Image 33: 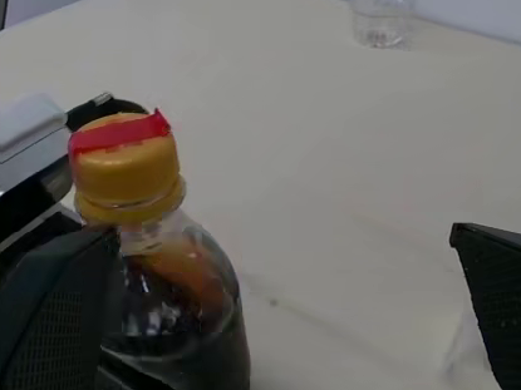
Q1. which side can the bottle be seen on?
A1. left

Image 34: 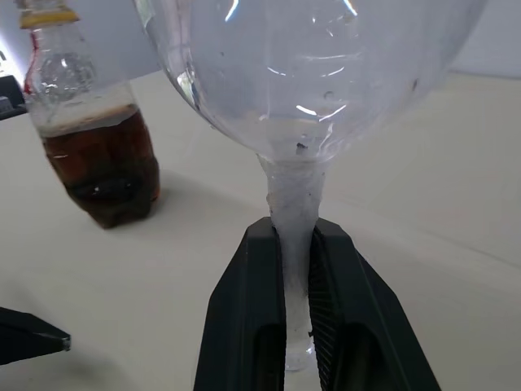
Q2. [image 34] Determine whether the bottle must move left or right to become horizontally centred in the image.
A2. right

